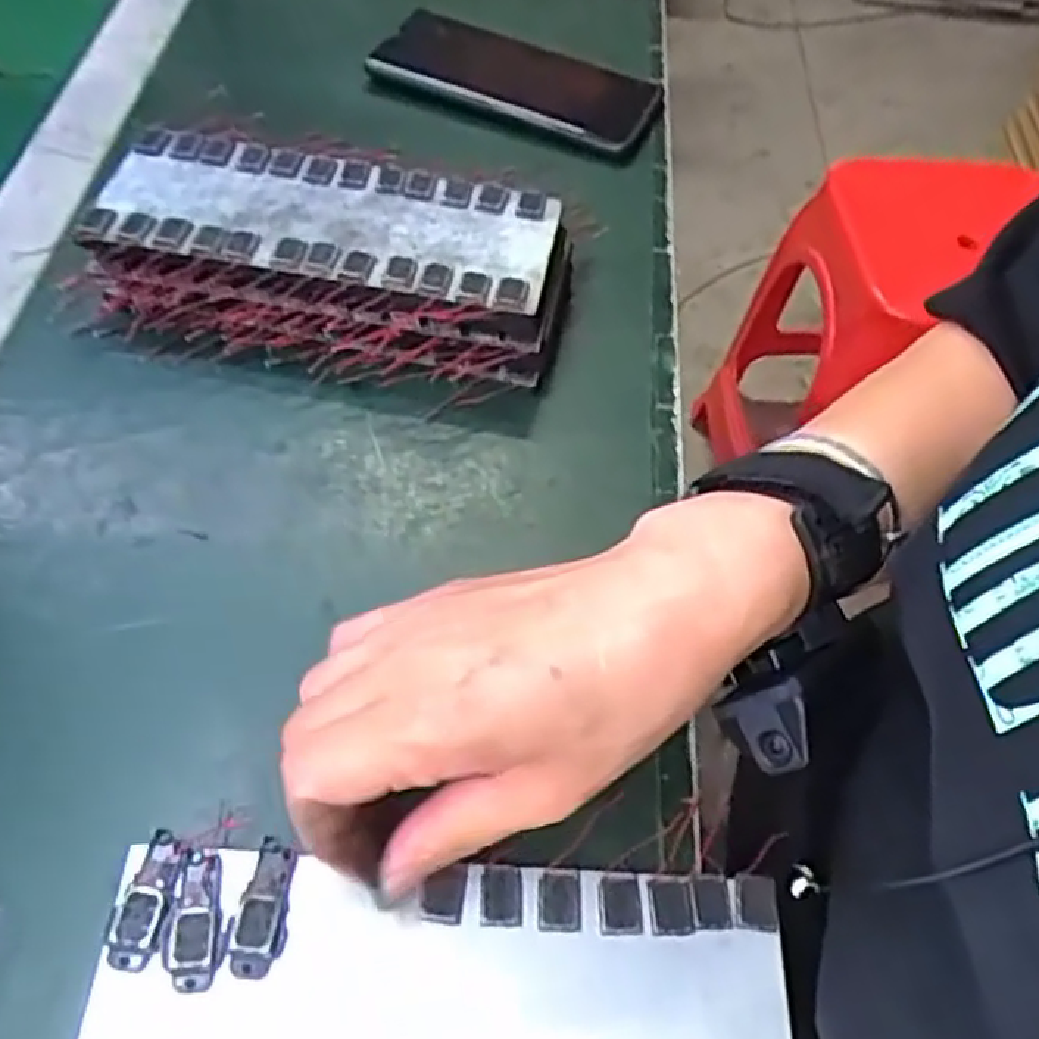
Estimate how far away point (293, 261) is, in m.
0.427
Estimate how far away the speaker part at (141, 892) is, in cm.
29.3
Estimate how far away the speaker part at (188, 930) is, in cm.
29.1
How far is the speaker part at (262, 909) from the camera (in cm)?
29.6
